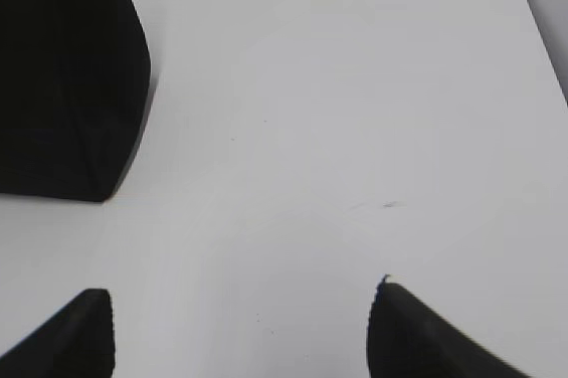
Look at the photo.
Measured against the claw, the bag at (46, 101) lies left.
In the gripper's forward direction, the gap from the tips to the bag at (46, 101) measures 9 in.
